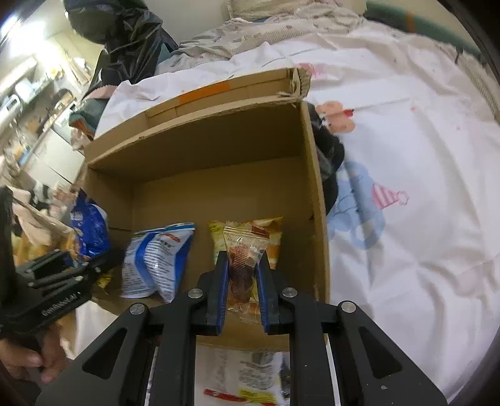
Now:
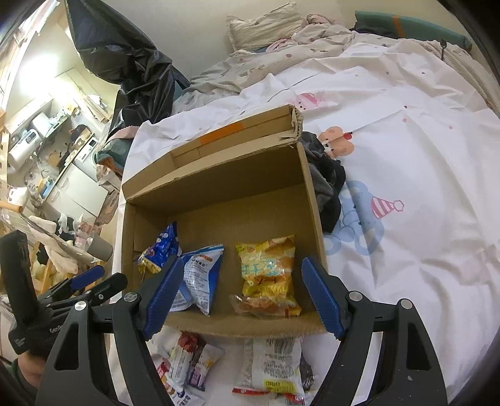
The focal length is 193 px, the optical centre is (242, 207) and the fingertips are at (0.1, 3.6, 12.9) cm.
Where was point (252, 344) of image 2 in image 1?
[225, 348]
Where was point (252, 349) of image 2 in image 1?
[226, 353]
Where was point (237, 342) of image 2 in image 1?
[207, 338]
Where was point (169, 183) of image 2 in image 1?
[133, 144]
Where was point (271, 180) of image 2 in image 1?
[259, 147]
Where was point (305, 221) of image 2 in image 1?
[296, 202]
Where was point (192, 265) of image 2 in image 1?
[156, 245]
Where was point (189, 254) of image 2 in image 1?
[154, 232]
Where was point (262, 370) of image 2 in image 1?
[237, 378]
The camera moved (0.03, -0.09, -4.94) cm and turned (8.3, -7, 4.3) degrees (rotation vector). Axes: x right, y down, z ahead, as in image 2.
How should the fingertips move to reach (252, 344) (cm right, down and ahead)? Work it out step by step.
Same point in image 1: (225, 348)
Lens distortion: significant, but it mostly cancels in the depth
Corrected for the turn = (225, 348) rotated by (-8.3, 7, -4.3) degrees = (261, 396)
Shift in y = 396 − 344 = 52 px
Pixels from centre = 396 − 207 = 189 px
Depth = (focal length × move down − pixels from centre × move ahead) ÷ shift = (193 × (-0.09) − 189 × (-4.94)) ÷ 52 = (-17.37 − (-933.66)) ÷ 52 = 916.29 ÷ 52 = 17.6 cm
Right of the camera ≈ 1.1 cm
Down from the camera ≈ 15.4 cm
Offset = (right, down, depth) − fingertips = (1.1, 15.4, 17.6) − (0.1, 3.6, 12.9) = (1.0, 11.8, 4.7) cm
Would the fingertips close on that exact spot? no
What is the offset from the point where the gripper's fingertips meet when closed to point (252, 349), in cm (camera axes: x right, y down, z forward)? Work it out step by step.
Same point in image 1: (226, 353)
Lens distortion: significant, but it mostly cancels in the depth
Corrected for the turn = (226, 353) rotated by (-8.3, 7, -4.3) degrees = (263, 403)
Shift in y = 403 − 349 = 54 px
Pixels from centre = 403 − 207 = 196 px
Depth = (focal length × move down − pixels from centre × move ahead) ÷ shift = (193 × (-0.09) − 196 × (-4.94)) ÷ 54 = (-17.37 − (-968.24)) ÷ 54 = 950.87 ÷ 54 = 17.6 cm
Right of the camera ≈ 1.2 cm
Down from the camera ≈ 16.2 cm
Offset = (right, down, depth) − fingertips = (1.2, 16.2, 17.6) − (0.1, 3.6, 12.9) = (1.1, 12.6, 4.7) cm
Would the fingertips close on that exact spot? no
